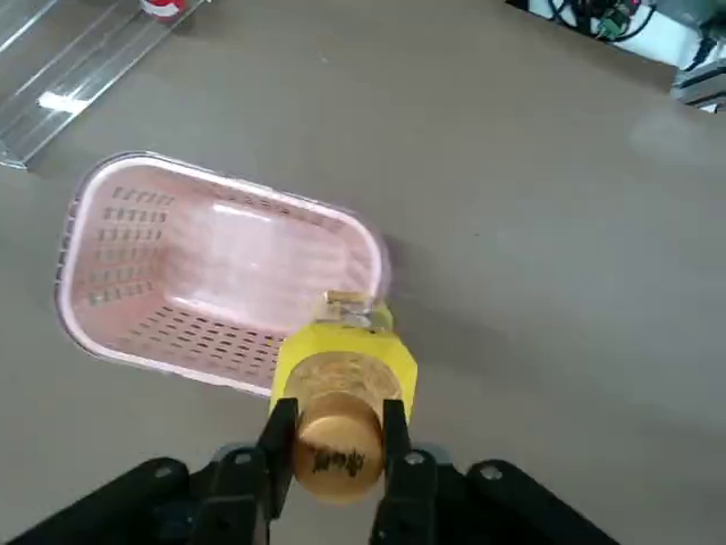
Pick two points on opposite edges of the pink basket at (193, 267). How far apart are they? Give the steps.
Real size ≈ 19.8 cm
Opposite edges: (191, 377), (247, 182)
Size in pixels = √((247 − 191)² + (377 − 182)²) = 203 px
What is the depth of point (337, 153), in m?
0.58
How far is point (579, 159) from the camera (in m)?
0.60
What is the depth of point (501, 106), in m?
0.59
